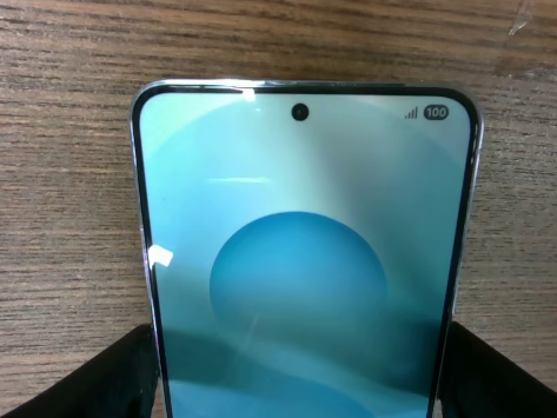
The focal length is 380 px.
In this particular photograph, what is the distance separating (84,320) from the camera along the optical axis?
9.9 centimetres

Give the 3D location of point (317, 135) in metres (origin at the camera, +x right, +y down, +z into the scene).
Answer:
(0.008, -0.014, 0.074)

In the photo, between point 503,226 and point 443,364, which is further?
point 503,226

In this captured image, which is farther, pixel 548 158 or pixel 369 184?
pixel 548 158

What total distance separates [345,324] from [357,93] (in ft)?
0.165

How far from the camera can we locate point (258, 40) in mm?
84

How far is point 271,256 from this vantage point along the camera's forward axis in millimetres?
82

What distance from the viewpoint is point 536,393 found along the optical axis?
0.191 ft

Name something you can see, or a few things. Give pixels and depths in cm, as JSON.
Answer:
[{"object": "phone", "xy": [297, 221], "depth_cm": 8.0}, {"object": "tabletop", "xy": [26, 138], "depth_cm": 8.4}]

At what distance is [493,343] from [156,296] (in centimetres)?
10.4

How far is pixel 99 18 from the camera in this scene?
0.260 ft

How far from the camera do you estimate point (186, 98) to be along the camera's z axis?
0.075 meters

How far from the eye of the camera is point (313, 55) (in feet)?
0.282

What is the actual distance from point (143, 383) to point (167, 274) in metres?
0.024

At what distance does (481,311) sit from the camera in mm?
113

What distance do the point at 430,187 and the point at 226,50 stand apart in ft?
0.172

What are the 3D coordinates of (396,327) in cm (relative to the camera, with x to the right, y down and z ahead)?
(2.7, 2.7, 8.6)
